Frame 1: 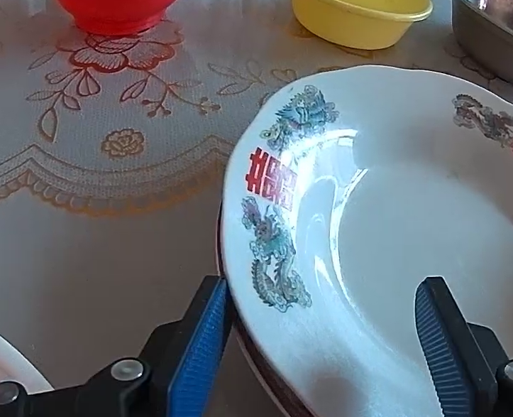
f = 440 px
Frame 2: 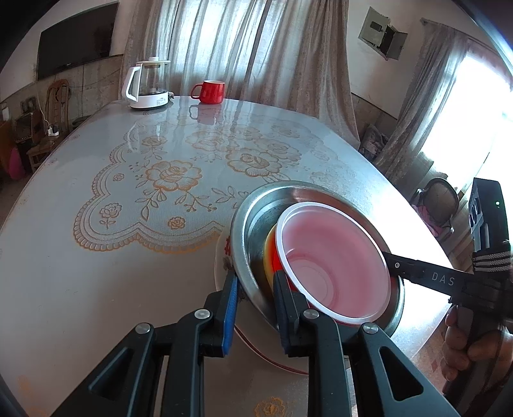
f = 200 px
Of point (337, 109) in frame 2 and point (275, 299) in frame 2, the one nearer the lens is point (275, 299) in frame 2.
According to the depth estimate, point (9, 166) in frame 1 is 18.8 centimeters from the camera.
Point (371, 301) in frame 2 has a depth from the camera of 13.8 centimeters.
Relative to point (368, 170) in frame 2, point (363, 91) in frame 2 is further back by 128.5 centimeters.
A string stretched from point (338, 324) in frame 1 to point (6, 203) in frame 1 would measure 15.0 centimeters.
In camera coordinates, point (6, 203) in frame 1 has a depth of 17.5 centimeters.
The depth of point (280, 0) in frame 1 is 33.0 centimeters.
